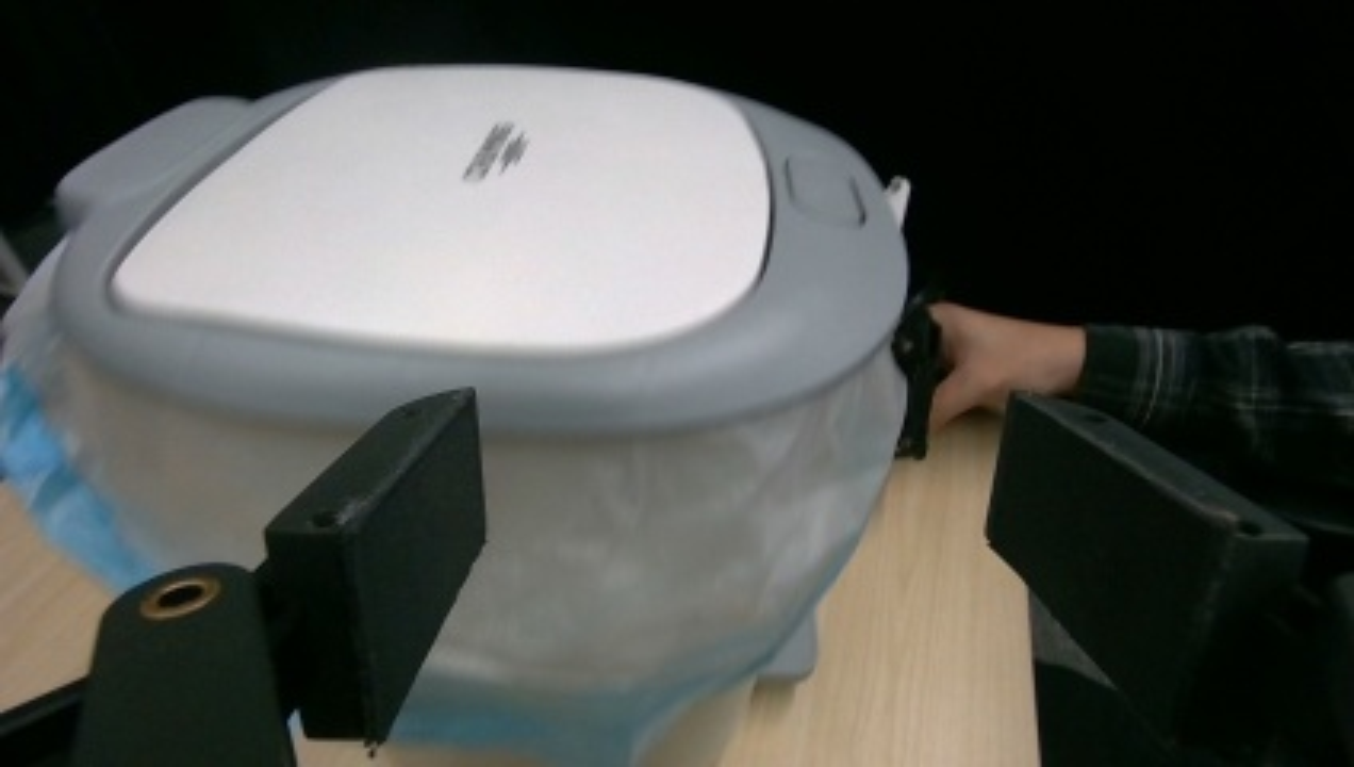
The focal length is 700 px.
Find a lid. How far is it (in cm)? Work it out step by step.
Pixel: (464, 206)
Edge pixels: (73, 231), (906, 265)
Span in pixels = √((906 - 73)² + (265 - 231)²) = 834 px
Physical span ≈ 20.5 cm
Depth = focal length · physical span / span in pixels = 700 · 20.5 / 834 = 17.2 cm
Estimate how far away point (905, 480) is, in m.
0.447
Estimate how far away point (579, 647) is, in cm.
14.9
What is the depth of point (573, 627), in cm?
14.9
